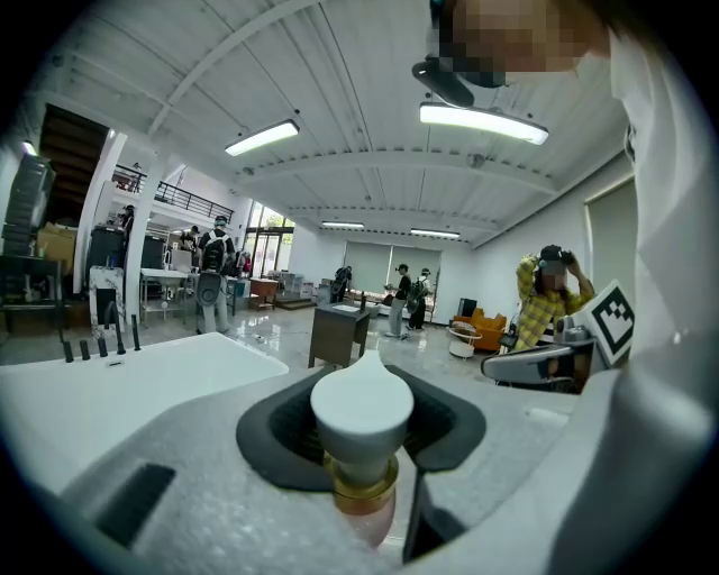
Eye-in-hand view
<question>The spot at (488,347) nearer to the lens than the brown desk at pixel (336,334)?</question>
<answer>Nope.</answer>
